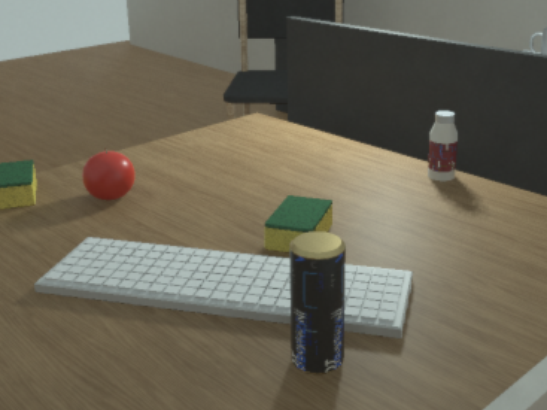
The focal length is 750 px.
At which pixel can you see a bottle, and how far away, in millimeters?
(443,146), 1185 millimeters

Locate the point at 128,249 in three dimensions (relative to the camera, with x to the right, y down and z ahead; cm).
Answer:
(-18.5, 5.7, 96.5)

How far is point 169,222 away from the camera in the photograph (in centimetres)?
108.0

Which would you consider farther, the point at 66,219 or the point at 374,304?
the point at 66,219

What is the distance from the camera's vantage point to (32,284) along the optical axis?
36.34 inches

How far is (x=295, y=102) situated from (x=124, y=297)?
2.859ft

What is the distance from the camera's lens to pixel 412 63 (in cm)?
138.0

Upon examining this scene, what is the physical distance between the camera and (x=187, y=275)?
89.9 cm

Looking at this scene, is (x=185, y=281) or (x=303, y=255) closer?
(x=303, y=255)

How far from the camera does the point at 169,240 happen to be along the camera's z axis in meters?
1.03

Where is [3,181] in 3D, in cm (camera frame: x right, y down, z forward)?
(-40.6, -3.6, 113.4)

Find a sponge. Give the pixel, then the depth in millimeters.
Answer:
(297,221), 981 millimeters

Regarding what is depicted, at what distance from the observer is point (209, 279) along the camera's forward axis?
0.89 metres

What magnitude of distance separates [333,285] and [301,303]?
35 millimetres

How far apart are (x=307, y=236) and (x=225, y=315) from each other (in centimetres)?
17.5

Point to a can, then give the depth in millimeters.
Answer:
(318,301), 704 millimeters

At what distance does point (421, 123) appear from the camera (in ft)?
4.61

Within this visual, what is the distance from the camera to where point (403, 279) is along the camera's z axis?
883 millimetres

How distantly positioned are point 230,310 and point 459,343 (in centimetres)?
25.0
